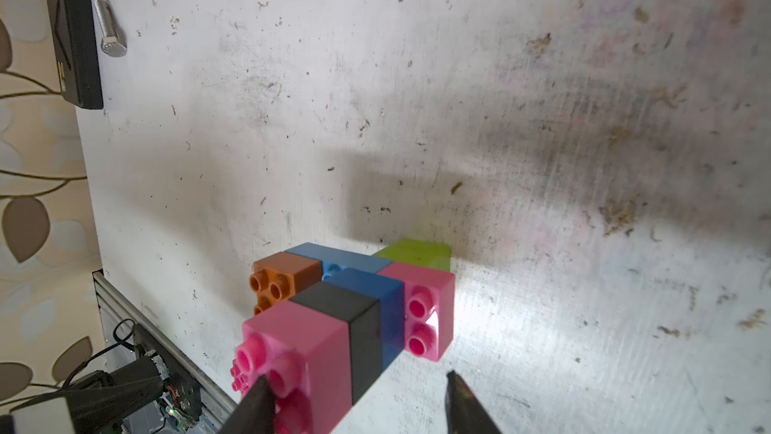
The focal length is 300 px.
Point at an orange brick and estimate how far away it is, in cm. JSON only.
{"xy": [284, 274], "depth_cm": 15.3}
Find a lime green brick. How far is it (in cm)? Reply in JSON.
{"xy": [410, 251], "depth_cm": 17.5}
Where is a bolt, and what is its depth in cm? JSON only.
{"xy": [112, 44], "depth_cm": 34.4}
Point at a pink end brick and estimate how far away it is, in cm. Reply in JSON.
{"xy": [428, 291], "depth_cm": 13.2}
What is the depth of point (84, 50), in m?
0.397
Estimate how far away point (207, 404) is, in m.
0.405
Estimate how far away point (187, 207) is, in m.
0.329
